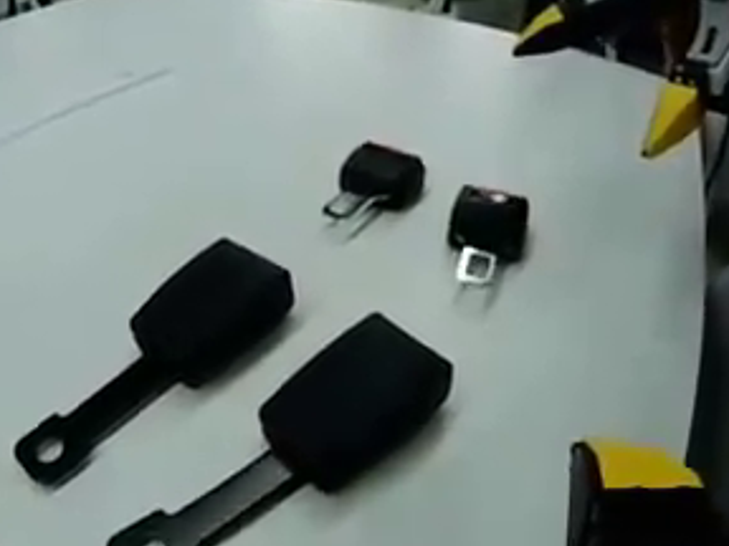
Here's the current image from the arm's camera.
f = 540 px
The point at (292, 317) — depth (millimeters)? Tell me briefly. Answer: Seen from the camera, the point at (292, 317) lies at a depth of 290 millimeters.
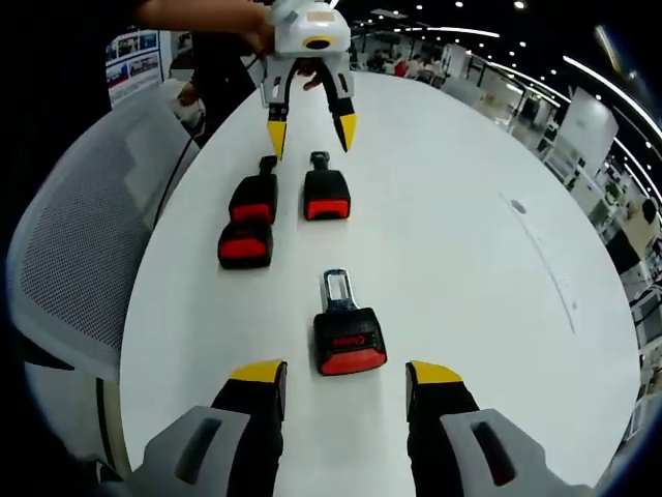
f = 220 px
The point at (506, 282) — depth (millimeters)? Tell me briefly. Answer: Seen from the camera, the point at (506, 282) lies at a depth of 215 millimeters.
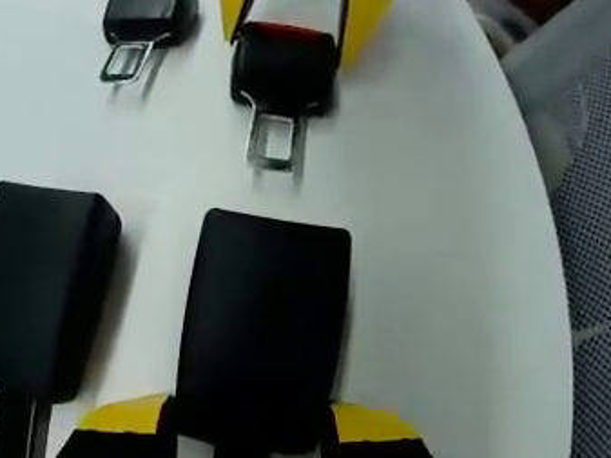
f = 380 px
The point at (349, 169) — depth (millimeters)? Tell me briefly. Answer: Seen from the camera, the point at (349, 169) lies at a depth of 180 millimeters.
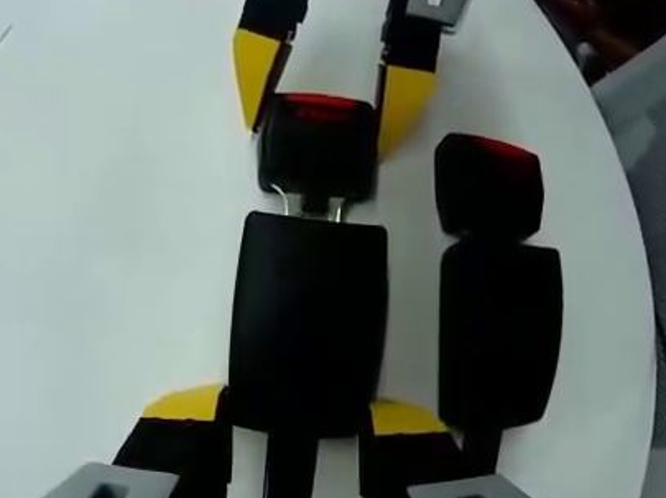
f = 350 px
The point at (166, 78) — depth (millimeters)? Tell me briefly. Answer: Seen from the camera, the point at (166, 78) lies at a depth of 168 millimeters.
